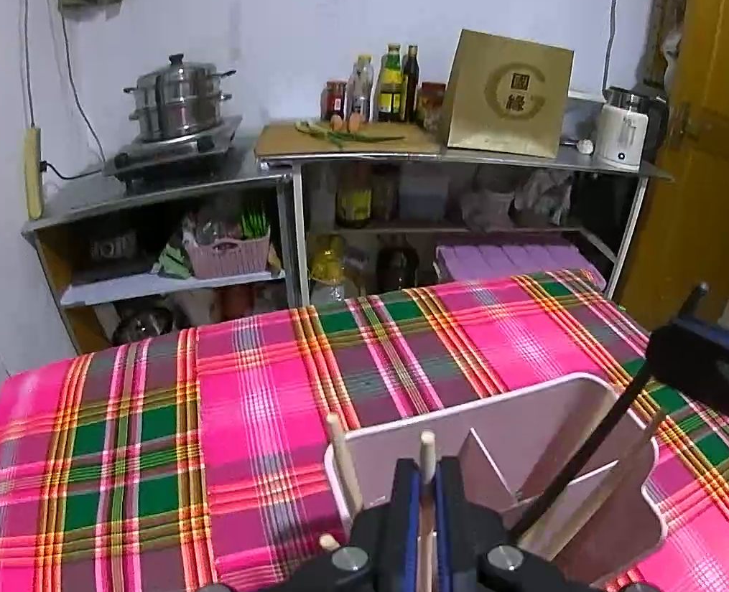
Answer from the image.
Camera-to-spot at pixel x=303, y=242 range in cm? 113 cm or so.
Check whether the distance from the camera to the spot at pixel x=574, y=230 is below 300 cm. yes
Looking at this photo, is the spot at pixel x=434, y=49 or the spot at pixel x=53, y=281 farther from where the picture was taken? The spot at pixel x=434, y=49 lies farther out.
